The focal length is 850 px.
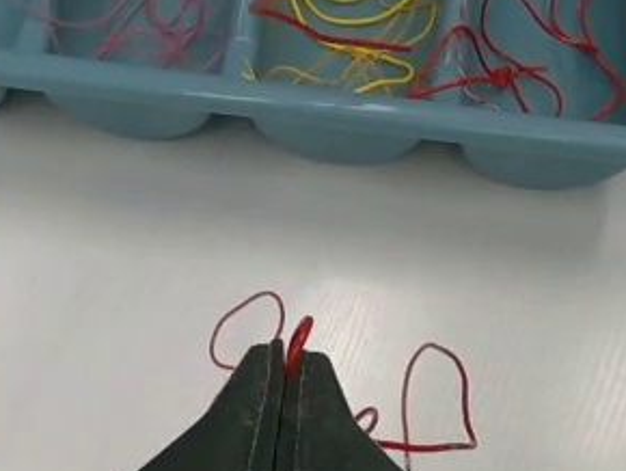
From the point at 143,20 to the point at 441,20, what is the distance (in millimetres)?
192

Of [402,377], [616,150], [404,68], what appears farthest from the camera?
[404,68]

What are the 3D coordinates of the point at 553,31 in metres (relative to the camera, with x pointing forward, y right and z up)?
(0.560, 0.159, 0.134)

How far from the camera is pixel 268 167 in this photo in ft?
1.696

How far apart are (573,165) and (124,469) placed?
11.41 inches

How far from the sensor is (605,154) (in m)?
0.425

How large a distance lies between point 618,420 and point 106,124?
0.335m

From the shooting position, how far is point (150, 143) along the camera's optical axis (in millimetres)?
522

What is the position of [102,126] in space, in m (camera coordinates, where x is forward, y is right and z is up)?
(0.509, -0.126, 0.065)

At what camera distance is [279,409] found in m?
0.110

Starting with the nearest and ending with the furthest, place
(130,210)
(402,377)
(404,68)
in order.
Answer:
(402,377), (130,210), (404,68)

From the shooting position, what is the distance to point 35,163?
1.682 feet

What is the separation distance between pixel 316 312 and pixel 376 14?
218mm

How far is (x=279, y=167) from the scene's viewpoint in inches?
20.36

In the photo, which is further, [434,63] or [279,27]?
[279,27]

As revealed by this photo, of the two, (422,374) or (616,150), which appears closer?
(616,150)

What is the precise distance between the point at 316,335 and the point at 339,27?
21.6cm

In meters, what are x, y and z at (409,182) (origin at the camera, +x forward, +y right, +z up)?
(0.515, 0.058, 0.032)

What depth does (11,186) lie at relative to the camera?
1.652 ft

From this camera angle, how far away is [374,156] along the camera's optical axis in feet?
1.641

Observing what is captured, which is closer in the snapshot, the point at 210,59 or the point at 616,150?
the point at 616,150

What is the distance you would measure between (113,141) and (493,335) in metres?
0.256

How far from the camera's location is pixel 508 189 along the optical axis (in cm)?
51.6
